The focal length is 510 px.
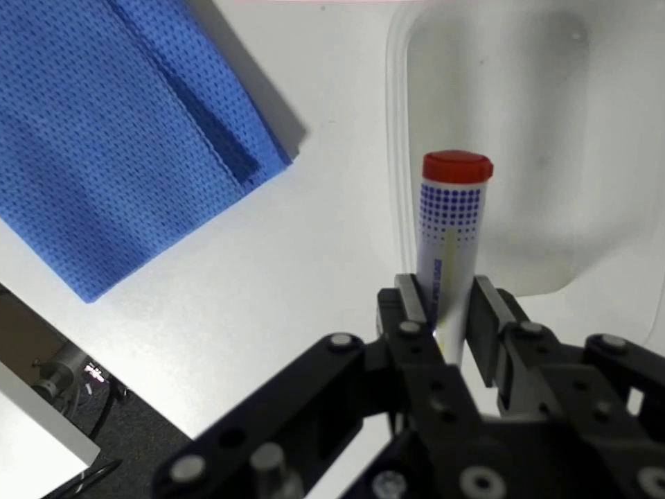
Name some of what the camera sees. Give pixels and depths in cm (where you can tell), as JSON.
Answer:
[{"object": "clear lunchbox", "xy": [633, 138]}, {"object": "orange marker", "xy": [449, 222], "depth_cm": 14.7}]

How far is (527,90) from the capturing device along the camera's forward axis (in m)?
0.232

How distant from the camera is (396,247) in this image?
26.2 centimetres

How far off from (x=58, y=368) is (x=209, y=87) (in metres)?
0.452

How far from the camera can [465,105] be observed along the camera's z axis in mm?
235

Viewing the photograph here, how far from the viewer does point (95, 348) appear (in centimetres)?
28.6

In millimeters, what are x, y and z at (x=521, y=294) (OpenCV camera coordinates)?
(103, 24, 272)

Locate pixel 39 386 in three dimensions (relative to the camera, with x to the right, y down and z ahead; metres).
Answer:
(-0.294, 0.138, 0.526)

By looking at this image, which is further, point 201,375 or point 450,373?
point 201,375

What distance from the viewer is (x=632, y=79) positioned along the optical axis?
230 mm

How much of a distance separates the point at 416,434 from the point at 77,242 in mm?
213

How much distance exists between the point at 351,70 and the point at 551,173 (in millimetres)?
110

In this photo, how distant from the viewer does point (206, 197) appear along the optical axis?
243 mm

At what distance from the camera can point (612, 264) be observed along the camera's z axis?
10.42 inches

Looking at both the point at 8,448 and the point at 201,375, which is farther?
the point at 8,448

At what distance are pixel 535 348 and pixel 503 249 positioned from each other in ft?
0.496

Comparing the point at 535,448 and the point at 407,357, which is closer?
the point at 535,448

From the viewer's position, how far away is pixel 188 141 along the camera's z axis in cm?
23.4
